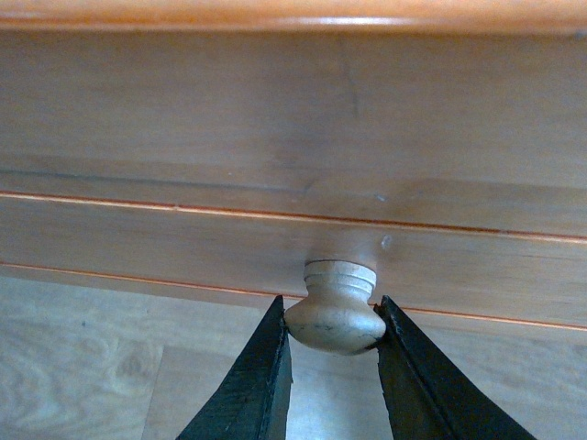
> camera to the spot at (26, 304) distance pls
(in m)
About 0.460m.
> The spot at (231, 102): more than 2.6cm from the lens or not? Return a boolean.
True
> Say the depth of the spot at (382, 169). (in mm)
About 53mm.
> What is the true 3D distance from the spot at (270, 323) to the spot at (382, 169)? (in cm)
About 4.8cm.
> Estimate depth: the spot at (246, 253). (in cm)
About 8.8cm.
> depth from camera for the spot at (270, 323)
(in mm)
About 84mm.
